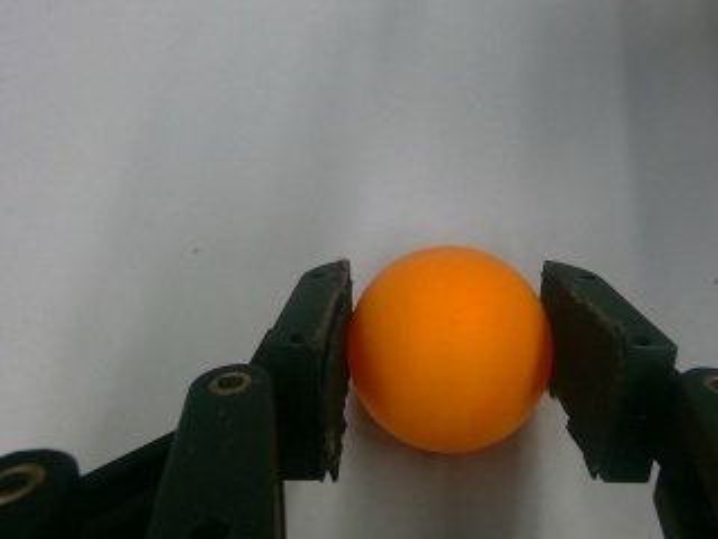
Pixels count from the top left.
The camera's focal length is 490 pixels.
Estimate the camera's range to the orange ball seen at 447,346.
6.9 cm
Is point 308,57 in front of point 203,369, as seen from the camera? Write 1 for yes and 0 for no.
0
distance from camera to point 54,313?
13.1 cm
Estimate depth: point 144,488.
6.5 cm
